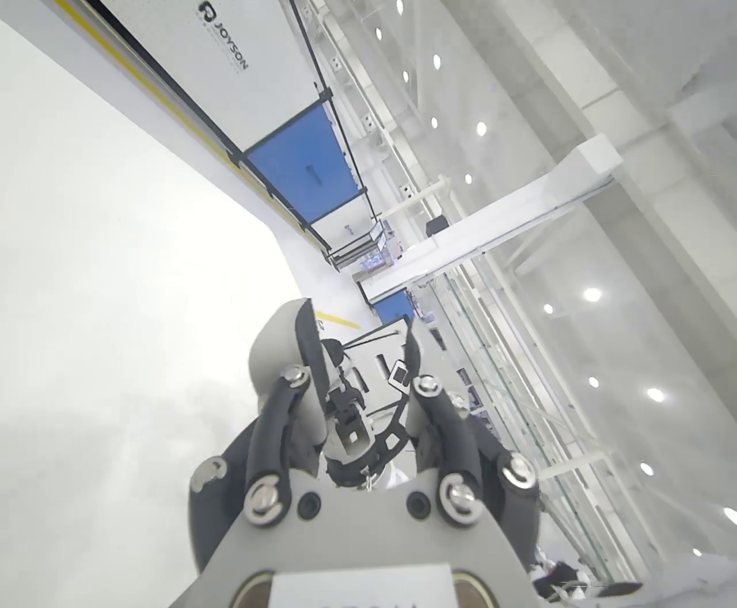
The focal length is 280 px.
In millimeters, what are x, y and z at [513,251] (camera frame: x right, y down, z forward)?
(2357, -1133, 4117)

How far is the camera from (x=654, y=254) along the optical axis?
232.6 centimetres

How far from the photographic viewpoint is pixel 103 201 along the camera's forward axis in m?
0.280

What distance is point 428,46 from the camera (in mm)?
3826

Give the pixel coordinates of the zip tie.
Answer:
(372, 338)

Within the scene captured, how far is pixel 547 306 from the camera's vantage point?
3886mm

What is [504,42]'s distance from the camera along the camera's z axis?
9.050 feet

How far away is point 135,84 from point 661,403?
16.785ft

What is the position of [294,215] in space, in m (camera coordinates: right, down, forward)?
(-0.769, -1.158, 2.805)

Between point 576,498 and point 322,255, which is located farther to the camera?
point 576,498

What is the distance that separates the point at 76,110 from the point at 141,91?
1.659 meters

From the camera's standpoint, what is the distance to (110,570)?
153 mm

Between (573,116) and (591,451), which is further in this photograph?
(591,451)

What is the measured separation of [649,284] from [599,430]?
98.86 inches

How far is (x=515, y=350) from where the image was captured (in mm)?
4673

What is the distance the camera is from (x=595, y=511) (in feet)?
12.820

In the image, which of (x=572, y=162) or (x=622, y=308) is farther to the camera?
(x=622, y=308)

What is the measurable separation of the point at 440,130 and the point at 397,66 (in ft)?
5.029
